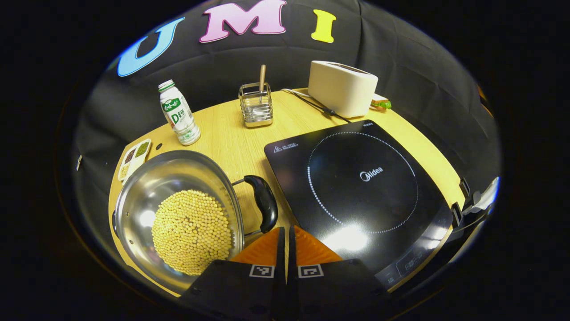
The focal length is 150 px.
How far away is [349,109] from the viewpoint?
32.9 centimetres

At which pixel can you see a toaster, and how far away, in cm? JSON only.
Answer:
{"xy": [342, 88], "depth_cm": 30.1}

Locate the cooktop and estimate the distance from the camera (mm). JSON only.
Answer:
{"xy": [360, 196], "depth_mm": 164}

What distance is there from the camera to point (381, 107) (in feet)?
1.261

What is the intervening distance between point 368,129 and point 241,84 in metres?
0.510

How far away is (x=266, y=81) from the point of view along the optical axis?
0.522 m

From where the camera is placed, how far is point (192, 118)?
291mm

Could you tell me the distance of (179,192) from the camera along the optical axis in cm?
20.7

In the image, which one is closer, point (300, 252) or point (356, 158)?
point (300, 252)

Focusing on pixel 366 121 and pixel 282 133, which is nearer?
pixel 366 121

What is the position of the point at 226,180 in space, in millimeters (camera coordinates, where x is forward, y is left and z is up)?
(158, 69, -23)

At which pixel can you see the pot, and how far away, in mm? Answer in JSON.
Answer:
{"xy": [178, 214], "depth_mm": 181}

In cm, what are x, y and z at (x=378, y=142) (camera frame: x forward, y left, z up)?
(22.6, -17.7, 4.5)

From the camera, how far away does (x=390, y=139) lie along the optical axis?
0.231m

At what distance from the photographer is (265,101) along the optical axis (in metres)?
0.318

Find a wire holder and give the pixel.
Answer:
(256,104)

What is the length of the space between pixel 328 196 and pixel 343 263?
0.363ft

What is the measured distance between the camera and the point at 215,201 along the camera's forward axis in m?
0.205

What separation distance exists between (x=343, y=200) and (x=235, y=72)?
0.597 meters

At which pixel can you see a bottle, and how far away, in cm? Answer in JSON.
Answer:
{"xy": [178, 113], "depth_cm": 24.1}

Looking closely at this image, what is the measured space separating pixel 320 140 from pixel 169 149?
0.400 m

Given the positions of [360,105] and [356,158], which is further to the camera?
[360,105]
